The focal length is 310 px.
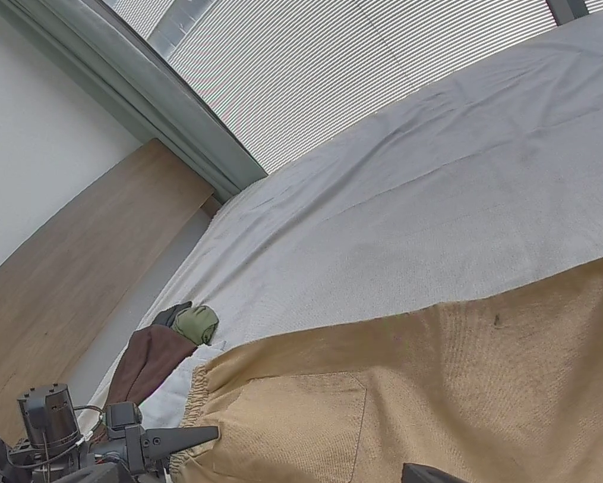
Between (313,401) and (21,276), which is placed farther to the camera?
(21,276)

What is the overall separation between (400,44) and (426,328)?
1119 millimetres

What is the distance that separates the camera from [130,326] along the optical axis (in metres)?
0.94

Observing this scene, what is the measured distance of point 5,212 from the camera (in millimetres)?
791

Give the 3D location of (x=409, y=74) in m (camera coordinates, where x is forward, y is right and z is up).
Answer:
(1.076, 0.394, 0.611)

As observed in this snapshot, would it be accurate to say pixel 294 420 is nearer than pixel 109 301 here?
Yes

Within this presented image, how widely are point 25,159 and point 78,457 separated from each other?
1222 millimetres

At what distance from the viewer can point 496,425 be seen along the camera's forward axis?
17.3cm

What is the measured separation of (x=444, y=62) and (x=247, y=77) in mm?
745

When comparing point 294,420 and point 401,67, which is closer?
point 294,420

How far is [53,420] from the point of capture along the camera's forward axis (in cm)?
20.0

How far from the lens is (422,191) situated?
475 mm

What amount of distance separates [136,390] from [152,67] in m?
1.26

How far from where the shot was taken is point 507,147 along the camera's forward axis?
1.391ft

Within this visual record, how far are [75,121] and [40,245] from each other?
658 mm

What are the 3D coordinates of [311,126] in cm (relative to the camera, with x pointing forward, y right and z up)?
(129.0, 4.8, 47.8)

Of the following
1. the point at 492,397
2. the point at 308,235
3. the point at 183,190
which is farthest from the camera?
the point at 183,190

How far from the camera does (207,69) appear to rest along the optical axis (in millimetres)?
1244

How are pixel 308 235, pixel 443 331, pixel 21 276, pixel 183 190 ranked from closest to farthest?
pixel 443 331, pixel 308 235, pixel 21 276, pixel 183 190

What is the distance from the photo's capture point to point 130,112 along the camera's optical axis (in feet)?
4.16

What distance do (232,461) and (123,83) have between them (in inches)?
58.36

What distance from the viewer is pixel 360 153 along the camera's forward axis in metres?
0.79

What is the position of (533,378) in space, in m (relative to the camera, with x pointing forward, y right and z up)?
(0.179, 0.169, -0.086)
